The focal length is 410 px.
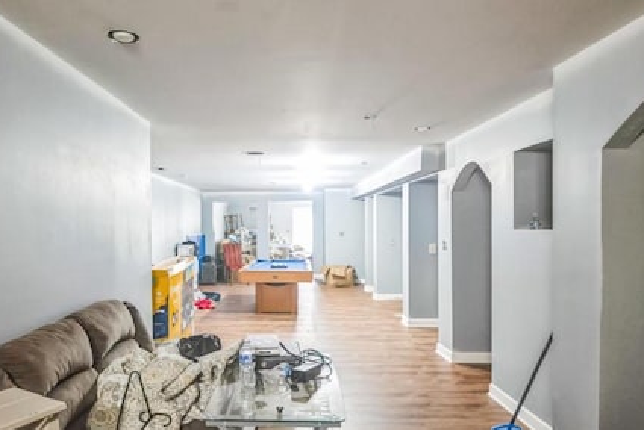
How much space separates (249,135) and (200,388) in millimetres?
2734

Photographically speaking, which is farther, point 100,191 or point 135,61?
point 100,191

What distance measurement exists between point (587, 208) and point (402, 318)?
15.0 ft

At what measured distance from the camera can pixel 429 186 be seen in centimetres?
614

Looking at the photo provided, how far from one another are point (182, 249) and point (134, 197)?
616cm

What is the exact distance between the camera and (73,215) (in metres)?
2.22

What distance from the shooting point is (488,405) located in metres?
3.73

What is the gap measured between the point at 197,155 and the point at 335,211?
5.72 meters

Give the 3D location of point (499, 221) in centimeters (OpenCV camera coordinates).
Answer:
(146, 5, 369)

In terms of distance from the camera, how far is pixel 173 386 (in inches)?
71.6

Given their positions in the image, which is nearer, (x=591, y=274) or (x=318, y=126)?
(x=591, y=274)

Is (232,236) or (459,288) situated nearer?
(459,288)

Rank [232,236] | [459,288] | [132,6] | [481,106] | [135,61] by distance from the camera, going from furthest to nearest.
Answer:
[232,236], [459,288], [481,106], [135,61], [132,6]

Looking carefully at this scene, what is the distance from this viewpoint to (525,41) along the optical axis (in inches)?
82.9

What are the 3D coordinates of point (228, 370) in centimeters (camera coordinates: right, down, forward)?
(-51, 82, 217)

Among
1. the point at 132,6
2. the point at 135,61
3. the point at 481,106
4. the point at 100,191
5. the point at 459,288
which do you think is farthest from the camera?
the point at 459,288

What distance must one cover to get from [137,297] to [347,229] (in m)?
7.69

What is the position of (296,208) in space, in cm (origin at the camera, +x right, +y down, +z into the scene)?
(-88, -23, 1301)

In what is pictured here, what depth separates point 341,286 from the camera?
31.9ft

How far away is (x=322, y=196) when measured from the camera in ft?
37.6

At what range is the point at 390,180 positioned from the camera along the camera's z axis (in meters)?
6.46

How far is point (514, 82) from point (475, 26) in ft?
3.26

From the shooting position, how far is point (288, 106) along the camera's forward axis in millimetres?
3085
